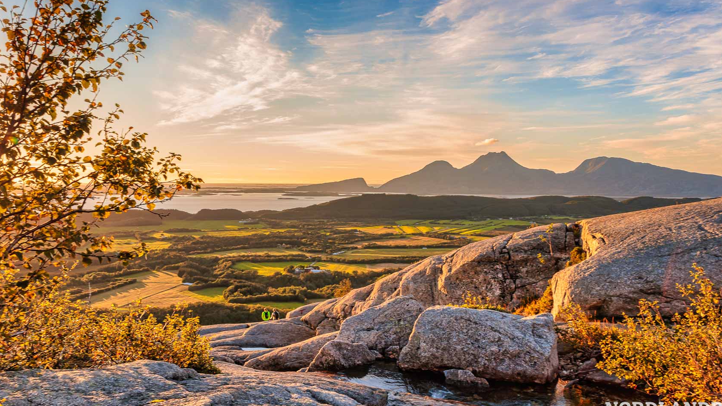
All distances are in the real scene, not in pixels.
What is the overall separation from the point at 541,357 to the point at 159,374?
12627 millimetres

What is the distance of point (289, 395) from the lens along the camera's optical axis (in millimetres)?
8890

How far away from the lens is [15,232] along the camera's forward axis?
15.0 ft

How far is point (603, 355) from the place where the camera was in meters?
13.1

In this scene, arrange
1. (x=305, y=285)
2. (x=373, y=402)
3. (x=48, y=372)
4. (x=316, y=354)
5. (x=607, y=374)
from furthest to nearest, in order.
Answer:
(x=305, y=285), (x=316, y=354), (x=607, y=374), (x=373, y=402), (x=48, y=372)

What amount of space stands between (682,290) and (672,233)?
972 cm

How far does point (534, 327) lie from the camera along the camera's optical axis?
14.7m

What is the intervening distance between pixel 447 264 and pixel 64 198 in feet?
75.6

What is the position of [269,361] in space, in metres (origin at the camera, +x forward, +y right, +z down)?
(16.96, -4.27, 7.43)

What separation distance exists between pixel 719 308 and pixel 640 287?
6.49 metres

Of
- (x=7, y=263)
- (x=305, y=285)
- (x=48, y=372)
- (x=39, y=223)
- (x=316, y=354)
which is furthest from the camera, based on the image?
(x=305, y=285)

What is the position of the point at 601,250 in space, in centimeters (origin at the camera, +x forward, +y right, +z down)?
(1859, 1223, 242)

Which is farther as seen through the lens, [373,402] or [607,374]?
[607,374]

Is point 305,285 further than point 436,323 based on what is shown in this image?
Yes

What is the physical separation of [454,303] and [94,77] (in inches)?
880

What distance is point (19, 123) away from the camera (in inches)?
174

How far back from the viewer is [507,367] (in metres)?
13.7

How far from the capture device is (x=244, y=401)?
26.3 ft

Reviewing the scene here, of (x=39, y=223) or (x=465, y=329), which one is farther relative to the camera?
(x=465, y=329)

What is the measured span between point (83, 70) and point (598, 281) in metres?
19.5

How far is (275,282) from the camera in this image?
7720cm

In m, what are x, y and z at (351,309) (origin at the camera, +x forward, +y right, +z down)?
(25.78, -0.67, 7.57)

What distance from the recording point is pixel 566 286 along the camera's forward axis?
17494mm
